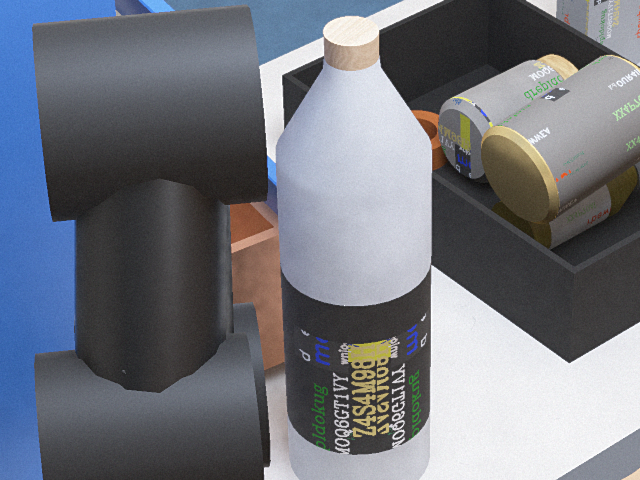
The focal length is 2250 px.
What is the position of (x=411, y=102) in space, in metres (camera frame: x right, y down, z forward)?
(0.069, -0.104, 1.704)

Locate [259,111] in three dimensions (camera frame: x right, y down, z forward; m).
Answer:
(-0.025, -0.054, 0.944)

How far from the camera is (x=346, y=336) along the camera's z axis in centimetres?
128.8

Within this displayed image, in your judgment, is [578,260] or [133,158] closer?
[133,158]

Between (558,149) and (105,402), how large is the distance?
57.4 cm

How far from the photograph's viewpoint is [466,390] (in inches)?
56.99

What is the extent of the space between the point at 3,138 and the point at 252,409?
12.31 inches

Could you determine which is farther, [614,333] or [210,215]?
[614,333]

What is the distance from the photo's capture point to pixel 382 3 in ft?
10.142

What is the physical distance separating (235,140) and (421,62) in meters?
0.759

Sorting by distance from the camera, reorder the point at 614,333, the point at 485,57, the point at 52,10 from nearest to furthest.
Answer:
the point at 52,10 < the point at 614,333 < the point at 485,57

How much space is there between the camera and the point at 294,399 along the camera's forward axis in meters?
1.348

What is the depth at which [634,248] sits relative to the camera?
4.759ft

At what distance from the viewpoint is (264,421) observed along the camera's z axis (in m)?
1.139

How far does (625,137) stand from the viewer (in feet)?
4.876

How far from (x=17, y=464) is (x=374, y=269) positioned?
25.5cm

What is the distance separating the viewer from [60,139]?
937 millimetres
